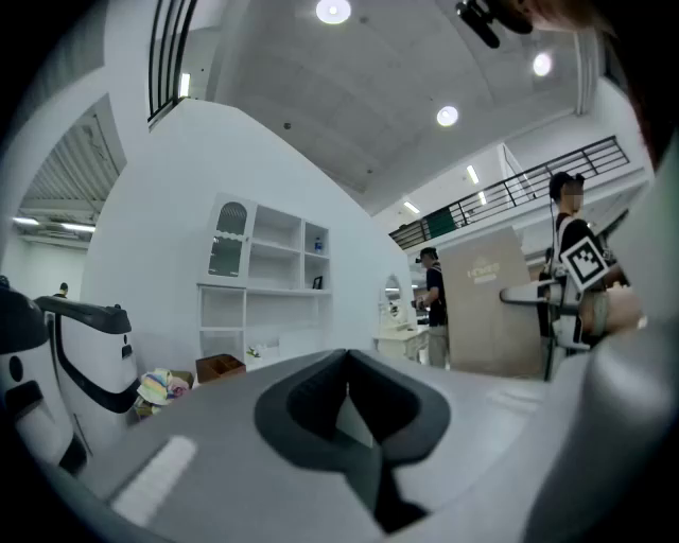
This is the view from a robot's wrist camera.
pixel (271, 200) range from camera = 1.49 meters.
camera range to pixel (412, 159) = 4.27 meters.
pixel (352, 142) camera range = 3.87 meters.
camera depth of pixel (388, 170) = 4.92 meters.
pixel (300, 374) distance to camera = 0.07 meters.
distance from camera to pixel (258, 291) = 1.09 meters.
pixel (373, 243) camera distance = 2.48 meters.
